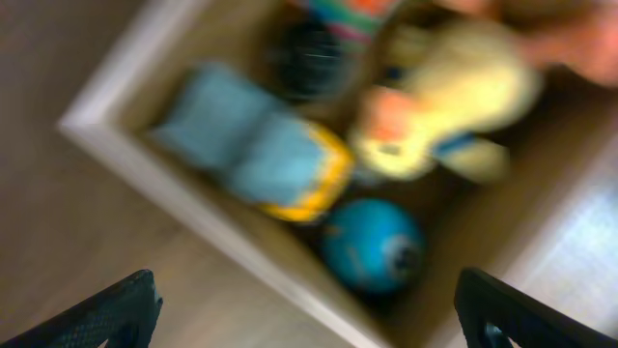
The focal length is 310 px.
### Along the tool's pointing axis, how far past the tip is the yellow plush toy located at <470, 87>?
0.100 meters

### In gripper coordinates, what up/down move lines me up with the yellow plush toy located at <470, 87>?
up: 0.041 meters

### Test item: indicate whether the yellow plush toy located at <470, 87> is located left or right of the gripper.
right

